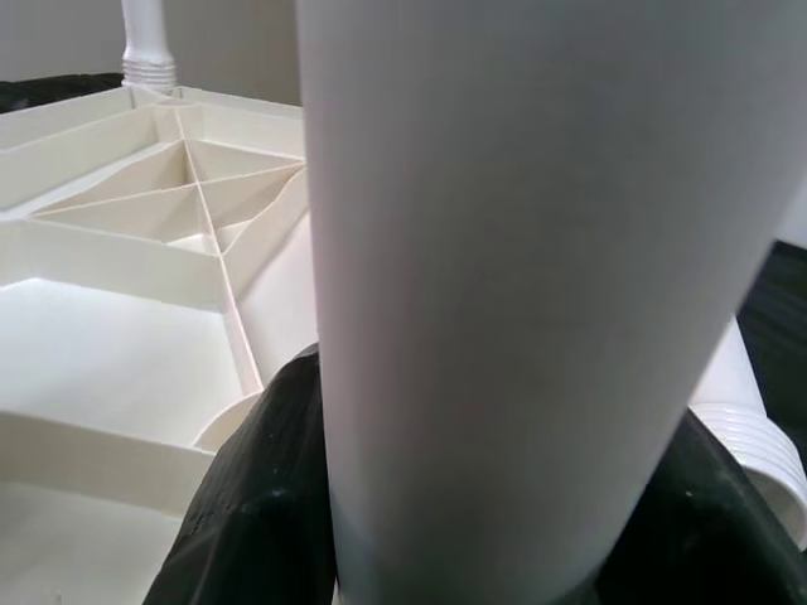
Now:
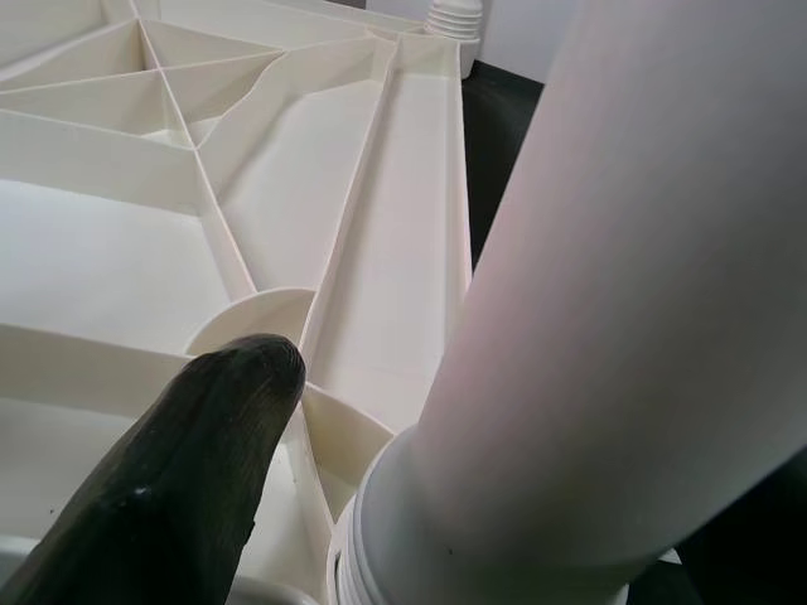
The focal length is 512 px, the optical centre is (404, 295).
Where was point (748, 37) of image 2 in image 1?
out of view
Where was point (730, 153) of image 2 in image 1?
out of view
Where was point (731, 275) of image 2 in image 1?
out of view
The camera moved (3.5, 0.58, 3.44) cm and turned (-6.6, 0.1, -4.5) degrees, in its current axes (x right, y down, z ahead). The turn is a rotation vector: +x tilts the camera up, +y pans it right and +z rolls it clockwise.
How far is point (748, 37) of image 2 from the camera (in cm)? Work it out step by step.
In image 1: out of view, so can't triangulate
Depth ≈ 3.6 cm
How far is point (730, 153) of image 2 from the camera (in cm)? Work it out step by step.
In image 1: out of view, so can't triangulate
Depth ≈ 3.9 cm
